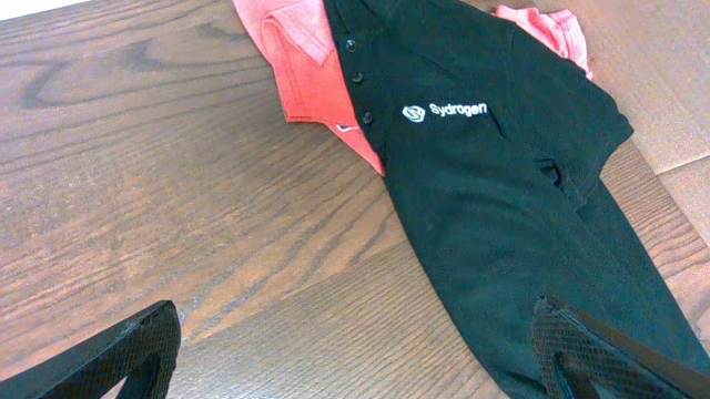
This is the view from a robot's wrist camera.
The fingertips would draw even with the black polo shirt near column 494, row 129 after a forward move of 28 cm.
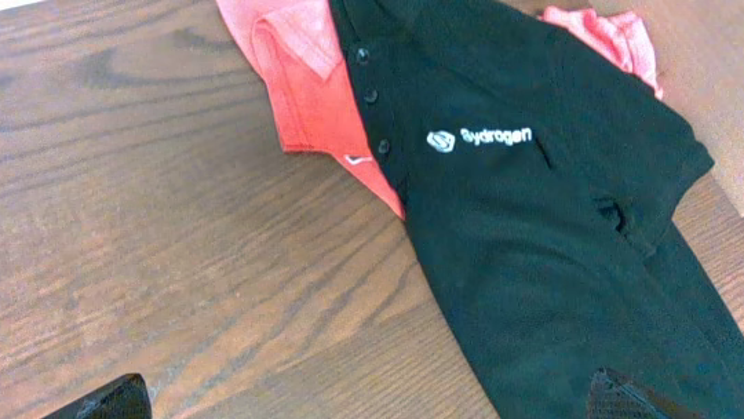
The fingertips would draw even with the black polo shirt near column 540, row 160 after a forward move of 28 cm.
